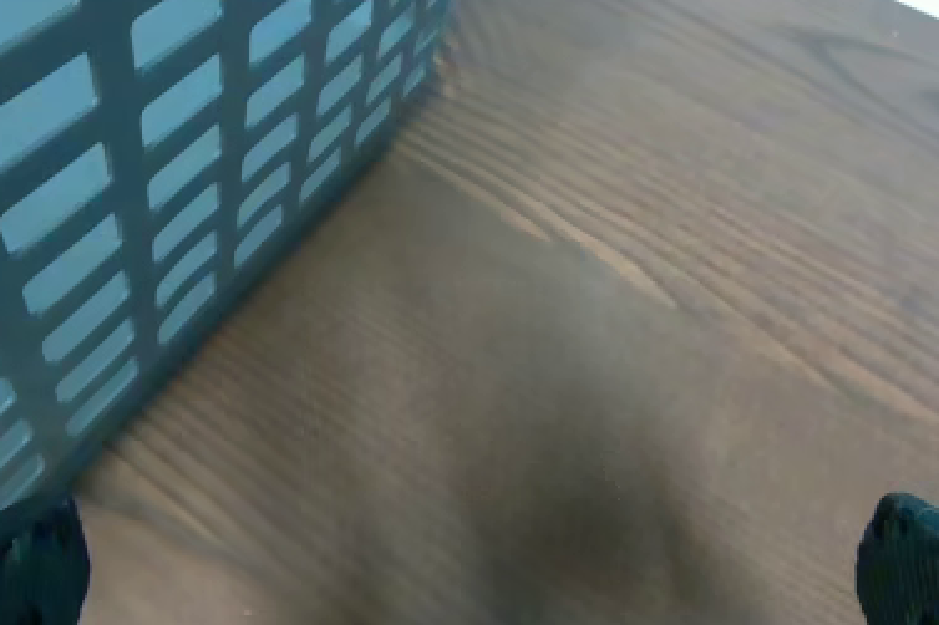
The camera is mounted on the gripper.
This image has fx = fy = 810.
What's the left-right separation from the fingertips to the basket at [53, 26] in inches?
Answer:
2.6 inches to the left
For the basket at [53, 26], give the up-or-down offset from the gripper's boresight in the wrist image. Measure in inches.
Answer:
1.9 inches up
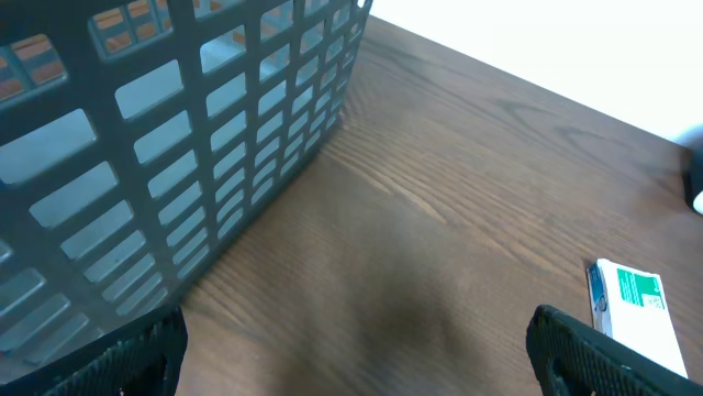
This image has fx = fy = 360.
What's the left-right separation from the fingertips to the basket at [171, 97] in inches?
Answer:
2.6 inches to the left
For the basket at [171, 97], give the up-or-down offset from the gripper's boresight in the wrist image. Measure in inches.
Answer:
1.9 inches up
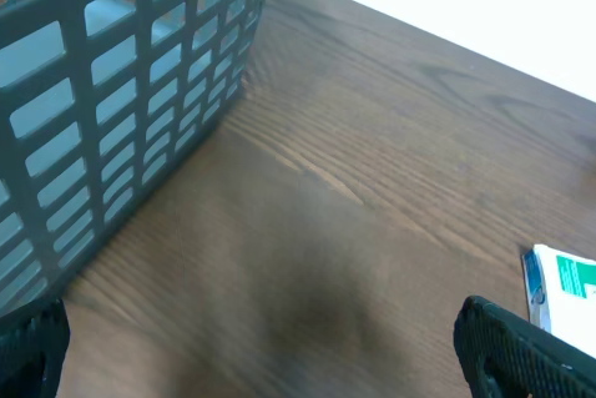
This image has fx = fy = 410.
What's the left-right separation from the fingertips to the white-and-green carton at [570, 293] in inches?
Answer:
9.1 inches to the right
